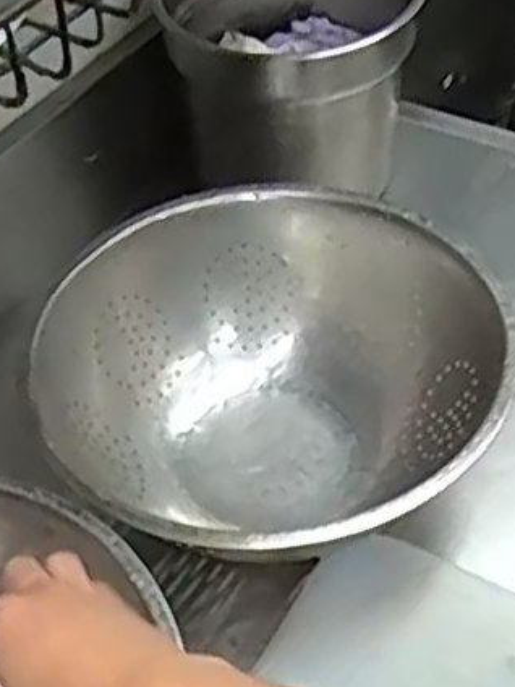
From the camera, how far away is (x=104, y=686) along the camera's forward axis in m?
0.435

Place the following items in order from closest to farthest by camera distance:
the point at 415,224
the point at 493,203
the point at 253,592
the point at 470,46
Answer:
the point at 253,592
the point at 415,224
the point at 493,203
the point at 470,46

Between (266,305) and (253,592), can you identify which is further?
(266,305)

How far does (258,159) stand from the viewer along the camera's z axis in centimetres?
91.8

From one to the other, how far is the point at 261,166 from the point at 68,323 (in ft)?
0.867

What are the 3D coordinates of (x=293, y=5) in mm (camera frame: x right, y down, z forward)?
(34, -323, 984)

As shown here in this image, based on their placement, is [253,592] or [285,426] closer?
[253,592]

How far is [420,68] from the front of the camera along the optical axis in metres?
1.628

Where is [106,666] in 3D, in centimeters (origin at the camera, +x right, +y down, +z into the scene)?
(-6.5, 13.9, 44.0)

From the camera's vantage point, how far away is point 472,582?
2.225 ft

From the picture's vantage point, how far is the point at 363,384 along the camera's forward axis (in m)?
0.787

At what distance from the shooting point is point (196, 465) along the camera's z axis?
79.2 centimetres

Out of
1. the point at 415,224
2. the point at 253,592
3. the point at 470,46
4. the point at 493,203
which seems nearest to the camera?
the point at 253,592

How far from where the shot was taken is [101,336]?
0.778m

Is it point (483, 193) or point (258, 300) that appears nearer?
point (258, 300)

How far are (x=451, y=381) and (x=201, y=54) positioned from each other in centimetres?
35.2

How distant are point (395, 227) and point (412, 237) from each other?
16 mm

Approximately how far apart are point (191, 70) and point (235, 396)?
0.285 metres

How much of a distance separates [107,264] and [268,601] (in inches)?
10.94

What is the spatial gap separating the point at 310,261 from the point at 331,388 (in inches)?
3.94

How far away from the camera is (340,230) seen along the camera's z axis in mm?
797

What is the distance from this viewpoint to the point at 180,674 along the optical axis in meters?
0.428

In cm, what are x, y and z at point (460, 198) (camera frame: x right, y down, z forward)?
(19.8, -14.2, 101.6)
